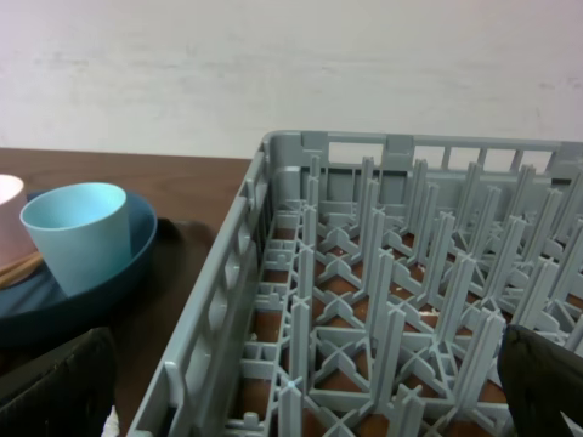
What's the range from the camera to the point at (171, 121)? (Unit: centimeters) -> About 60.4 cm.
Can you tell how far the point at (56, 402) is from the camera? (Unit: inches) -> Its depth is about 3.0 in.
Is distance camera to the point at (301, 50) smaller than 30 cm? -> No.
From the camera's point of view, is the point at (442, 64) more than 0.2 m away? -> Yes.
